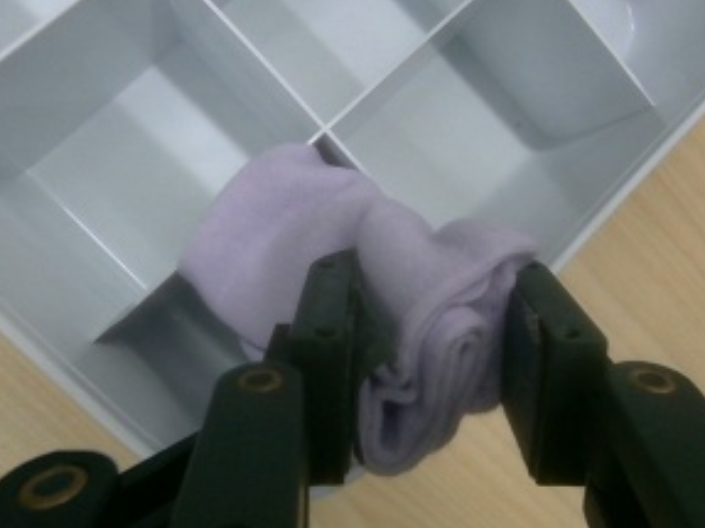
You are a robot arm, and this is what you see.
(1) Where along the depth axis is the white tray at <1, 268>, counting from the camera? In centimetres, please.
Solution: 11.8 cm.
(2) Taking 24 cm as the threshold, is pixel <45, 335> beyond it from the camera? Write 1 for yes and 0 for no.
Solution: 0
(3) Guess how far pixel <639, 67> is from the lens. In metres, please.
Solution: 0.207 m.
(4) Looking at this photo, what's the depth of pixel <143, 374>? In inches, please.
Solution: 5.5 in.
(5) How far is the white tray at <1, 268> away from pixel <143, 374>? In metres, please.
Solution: 0.041 m.
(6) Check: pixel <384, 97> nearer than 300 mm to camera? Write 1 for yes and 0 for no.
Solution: 1
